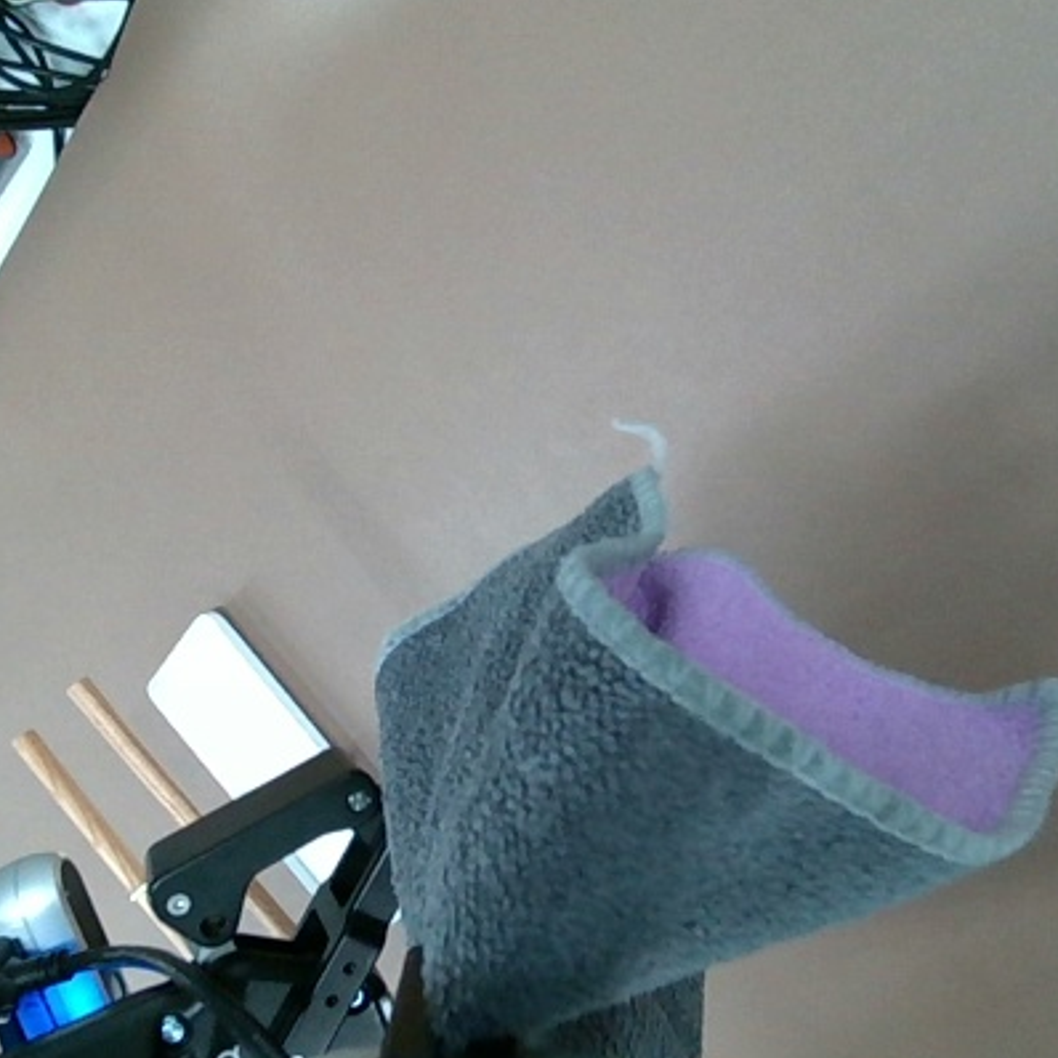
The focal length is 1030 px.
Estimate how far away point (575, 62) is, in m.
0.45
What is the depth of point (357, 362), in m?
0.56
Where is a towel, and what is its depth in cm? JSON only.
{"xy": [649, 780], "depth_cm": 11.5}
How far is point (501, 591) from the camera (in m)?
0.14
